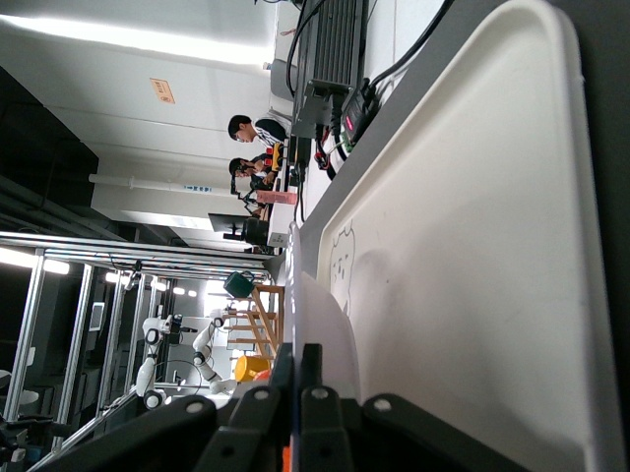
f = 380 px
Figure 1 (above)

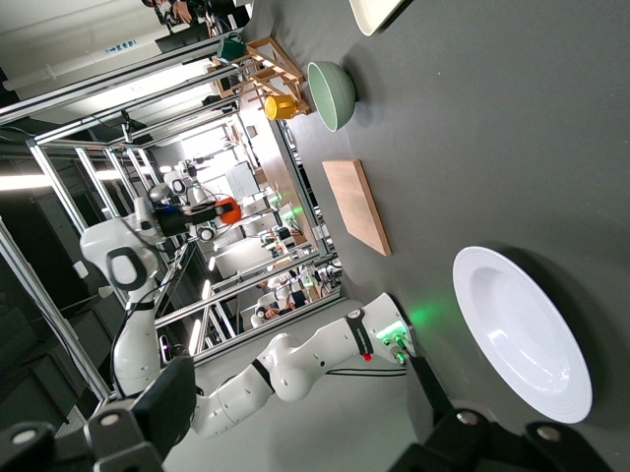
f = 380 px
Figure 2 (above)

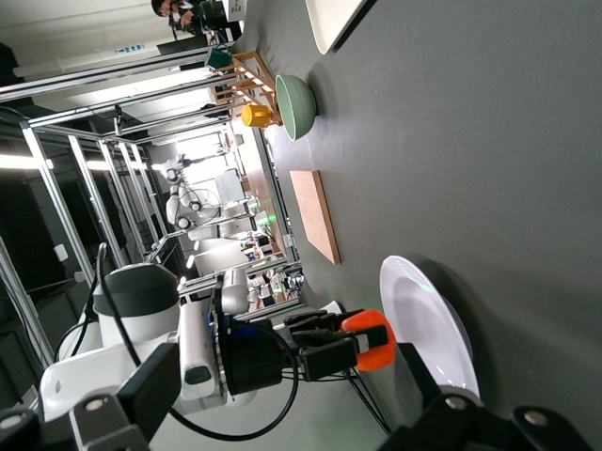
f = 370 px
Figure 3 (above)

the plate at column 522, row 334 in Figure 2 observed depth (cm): 48.3
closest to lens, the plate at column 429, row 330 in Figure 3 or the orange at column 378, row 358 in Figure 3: orange
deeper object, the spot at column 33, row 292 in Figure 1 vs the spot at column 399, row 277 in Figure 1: spot at column 33, row 292 in Figure 1
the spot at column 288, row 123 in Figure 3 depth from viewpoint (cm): 78.9
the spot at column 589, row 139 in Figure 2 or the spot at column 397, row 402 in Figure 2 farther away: spot at column 397, row 402 in Figure 2
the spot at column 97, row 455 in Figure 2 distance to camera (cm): 9.4
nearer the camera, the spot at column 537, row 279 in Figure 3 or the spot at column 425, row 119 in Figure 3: spot at column 537, row 279 in Figure 3
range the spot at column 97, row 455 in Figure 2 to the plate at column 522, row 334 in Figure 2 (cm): 50.6
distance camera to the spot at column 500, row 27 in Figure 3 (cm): 24.6
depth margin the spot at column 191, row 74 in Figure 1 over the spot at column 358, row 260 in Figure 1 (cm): 316.5
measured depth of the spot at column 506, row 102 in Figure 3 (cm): 26.0
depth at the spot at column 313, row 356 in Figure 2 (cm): 99.5
